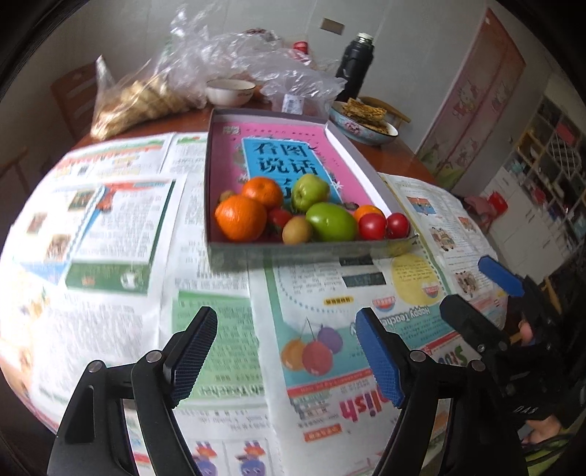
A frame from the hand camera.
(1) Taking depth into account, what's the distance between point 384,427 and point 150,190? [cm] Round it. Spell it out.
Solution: Thirty-five centimetres.
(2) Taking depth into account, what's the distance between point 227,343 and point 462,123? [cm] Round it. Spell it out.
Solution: Two hundred eighteen centimetres.
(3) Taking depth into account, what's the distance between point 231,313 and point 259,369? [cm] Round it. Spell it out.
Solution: Five centimetres.
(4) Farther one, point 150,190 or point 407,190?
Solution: Point 407,190.
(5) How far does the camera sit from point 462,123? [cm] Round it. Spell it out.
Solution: One hundred twenty-four centimetres.
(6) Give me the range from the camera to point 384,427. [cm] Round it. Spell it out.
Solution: Thirteen centimetres.
